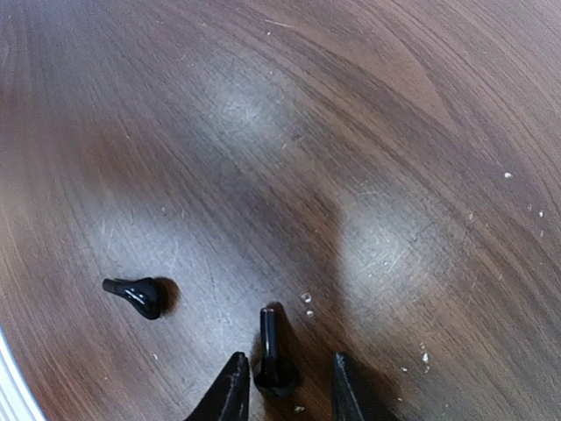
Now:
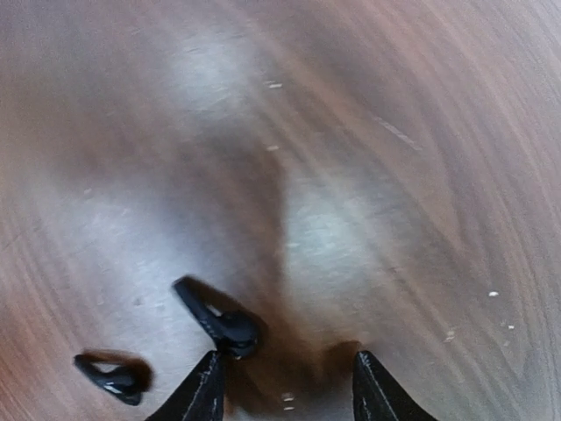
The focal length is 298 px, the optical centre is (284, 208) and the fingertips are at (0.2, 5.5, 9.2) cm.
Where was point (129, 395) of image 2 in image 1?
[150, 307]
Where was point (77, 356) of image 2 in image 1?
[107, 279]
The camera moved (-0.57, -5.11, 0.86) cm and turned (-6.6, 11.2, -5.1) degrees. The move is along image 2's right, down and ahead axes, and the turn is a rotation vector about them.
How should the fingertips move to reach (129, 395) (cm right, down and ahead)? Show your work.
In image 1: (150, 307)
Lens distortion: too large to triangulate
Estimated depth ≈ 8.3 cm
Right of the camera ≈ -5.7 cm
Down from the camera ≈ 6.8 cm
Offset = (right, down, depth) − fingertips = (-5.7, 6.8, 8.3) − (0.2, 5.5, 9.2) = (-5.9, 1.3, -0.9) cm
Between the fingers? no
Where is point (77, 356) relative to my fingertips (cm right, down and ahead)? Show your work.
In image 1: (107, 279)
Lens distortion: too large to triangulate
Estimated depth ≈ 8.8 cm
Right of the camera ≈ -8.3 cm
Down from the camera ≈ 5.9 cm
Offset = (right, down, depth) − fingertips = (-8.3, 5.9, 8.8) − (0.2, 5.5, 9.2) = (-8.5, 0.4, -0.4) cm
Between the fingers? no
